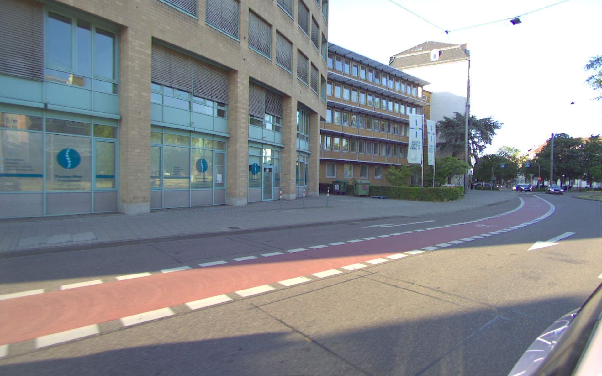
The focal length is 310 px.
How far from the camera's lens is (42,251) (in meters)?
6.79

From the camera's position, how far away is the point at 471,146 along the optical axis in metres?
45.7

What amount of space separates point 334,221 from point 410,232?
3.23 m

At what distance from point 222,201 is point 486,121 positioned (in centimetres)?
4132

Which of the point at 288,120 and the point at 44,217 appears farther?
the point at 288,120

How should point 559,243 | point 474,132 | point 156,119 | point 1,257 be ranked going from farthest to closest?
1. point 474,132
2. point 156,119
3. point 559,243
4. point 1,257

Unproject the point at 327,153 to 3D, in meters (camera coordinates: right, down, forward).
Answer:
(3.56, -3.51, 36.11)

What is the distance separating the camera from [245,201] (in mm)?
16710

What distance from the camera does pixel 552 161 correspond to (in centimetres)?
6861

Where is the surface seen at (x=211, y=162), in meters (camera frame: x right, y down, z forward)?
(-4.29, -1.07, 15.65)

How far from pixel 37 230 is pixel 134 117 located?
506 centimetres

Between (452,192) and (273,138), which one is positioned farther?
(452,192)

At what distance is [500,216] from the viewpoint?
15.4 metres

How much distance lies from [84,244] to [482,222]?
1372 centimetres

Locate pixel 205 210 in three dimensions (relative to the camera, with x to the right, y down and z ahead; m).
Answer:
(-3.99, 1.08, 13.66)

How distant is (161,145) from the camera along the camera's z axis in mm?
13432

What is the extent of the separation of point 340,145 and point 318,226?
27.0 metres

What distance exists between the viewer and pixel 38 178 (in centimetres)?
1028

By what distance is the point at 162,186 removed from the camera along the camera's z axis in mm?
13522

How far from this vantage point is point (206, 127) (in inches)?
604

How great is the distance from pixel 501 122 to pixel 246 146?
40.3 metres

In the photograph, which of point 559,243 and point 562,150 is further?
point 562,150

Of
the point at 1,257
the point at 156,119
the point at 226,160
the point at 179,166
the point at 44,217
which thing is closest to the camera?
the point at 1,257
